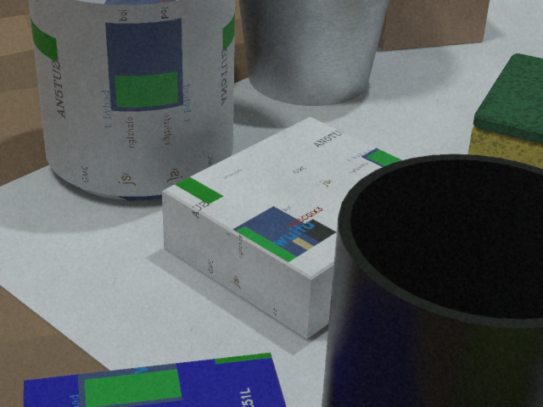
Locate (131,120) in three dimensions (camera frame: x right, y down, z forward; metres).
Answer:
(-0.055, -0.032, 0.380)

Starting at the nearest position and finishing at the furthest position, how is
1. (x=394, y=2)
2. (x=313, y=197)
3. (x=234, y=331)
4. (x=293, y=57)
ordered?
(x=234, y=331) < (x=313, y=197) < (x=293, y=57) < (x=394, y=2)

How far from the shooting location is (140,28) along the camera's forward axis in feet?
1.177

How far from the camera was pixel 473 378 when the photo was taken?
0.217 m

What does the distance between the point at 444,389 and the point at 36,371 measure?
0.156 meters

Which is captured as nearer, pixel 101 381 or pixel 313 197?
pixel 101 381

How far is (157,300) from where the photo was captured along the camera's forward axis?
35.4cm

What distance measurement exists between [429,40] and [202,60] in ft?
0.670

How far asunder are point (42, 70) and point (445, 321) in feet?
0.766

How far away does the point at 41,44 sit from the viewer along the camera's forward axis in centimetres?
38.0

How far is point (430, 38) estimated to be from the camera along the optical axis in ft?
1.781

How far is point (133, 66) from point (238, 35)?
19.5cm

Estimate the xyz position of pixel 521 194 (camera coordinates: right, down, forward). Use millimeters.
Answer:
(69, -2, 267)

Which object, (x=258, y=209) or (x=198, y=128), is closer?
(x=258, y=209)

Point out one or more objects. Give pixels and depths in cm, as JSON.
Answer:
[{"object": "box", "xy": [272, 219], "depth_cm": 35.1}]

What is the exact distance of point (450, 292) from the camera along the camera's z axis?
291mm

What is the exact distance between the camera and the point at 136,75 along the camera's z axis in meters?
0.369

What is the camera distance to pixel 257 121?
46.8 centimetres
